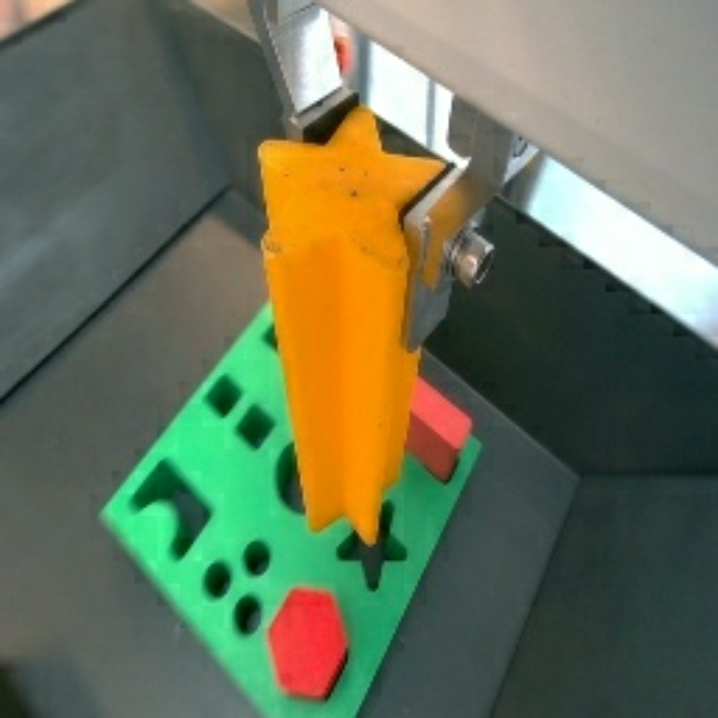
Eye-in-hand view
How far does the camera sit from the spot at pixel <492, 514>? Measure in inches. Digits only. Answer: 16.3
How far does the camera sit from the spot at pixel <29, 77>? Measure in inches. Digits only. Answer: 18.0
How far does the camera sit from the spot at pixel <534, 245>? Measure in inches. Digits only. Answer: 14.6
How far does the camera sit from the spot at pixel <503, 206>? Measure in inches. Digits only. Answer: 14.8
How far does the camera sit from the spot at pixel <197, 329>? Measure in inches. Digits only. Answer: 19.2
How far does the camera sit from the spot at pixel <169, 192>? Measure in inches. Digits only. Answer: 21.1
